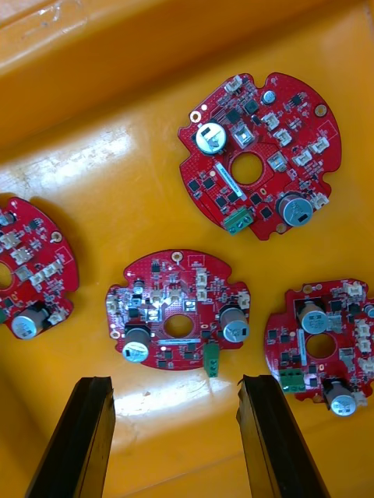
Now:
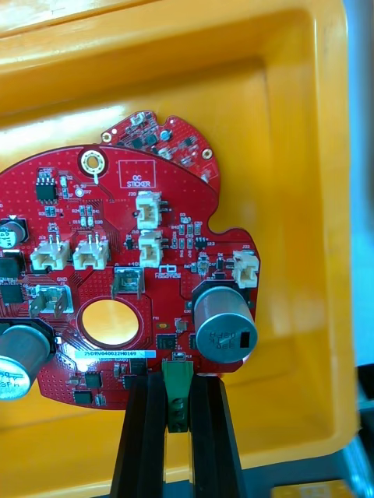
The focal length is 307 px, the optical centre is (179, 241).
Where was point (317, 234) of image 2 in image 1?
out of view
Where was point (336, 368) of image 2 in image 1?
out of view
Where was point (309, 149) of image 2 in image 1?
out of view
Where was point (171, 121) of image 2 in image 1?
[273, 80]
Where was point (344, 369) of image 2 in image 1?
out of view
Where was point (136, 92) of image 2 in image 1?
[222, 59]
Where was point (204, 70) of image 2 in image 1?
[298, 16]
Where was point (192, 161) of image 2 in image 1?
[304, 123]
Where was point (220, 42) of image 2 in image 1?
out of view
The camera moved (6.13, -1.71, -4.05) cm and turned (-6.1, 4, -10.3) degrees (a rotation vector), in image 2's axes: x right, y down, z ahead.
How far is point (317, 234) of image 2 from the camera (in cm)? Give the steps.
Same point in image 1: out of view, so can't triangulate
Depth by eye ≈ 18.3 cm
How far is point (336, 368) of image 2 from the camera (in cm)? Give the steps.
Same point in image 1: out of view, so can't triangulate
Depth by eye ≈ 20.6 cm
